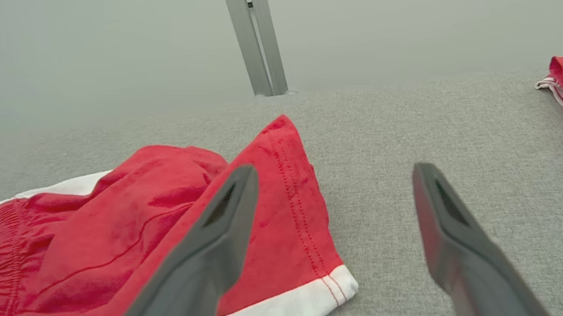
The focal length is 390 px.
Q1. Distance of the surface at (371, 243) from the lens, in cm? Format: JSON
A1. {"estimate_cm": 24.5}

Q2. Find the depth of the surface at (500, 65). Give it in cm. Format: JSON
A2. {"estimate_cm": 70.6}

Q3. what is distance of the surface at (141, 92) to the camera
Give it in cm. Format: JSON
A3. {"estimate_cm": 88.6}

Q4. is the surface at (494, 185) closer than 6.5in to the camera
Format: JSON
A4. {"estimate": false}

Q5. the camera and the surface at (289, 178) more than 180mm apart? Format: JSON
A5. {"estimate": true}

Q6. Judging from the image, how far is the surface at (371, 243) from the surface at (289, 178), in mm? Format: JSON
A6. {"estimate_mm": 69}

